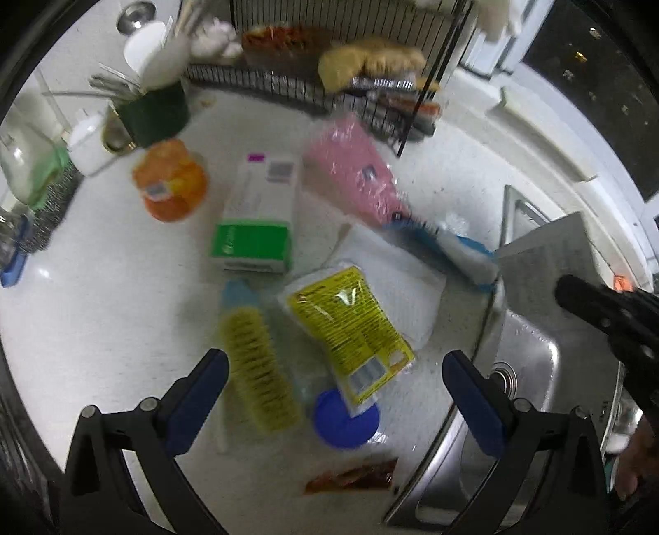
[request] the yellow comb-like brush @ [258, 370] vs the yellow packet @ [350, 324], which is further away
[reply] I think the yellow packet.
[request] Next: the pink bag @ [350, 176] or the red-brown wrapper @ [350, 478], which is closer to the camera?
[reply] The red-brown wrapper is in front.
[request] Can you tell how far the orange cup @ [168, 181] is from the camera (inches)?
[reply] Depth: 6.3 inches.
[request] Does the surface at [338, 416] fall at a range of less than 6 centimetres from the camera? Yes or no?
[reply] no
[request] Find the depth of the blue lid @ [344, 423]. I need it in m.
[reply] It's about 0.155 metres away.
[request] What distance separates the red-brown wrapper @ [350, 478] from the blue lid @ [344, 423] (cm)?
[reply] Roughly 5.5 centimetres in a straight line.
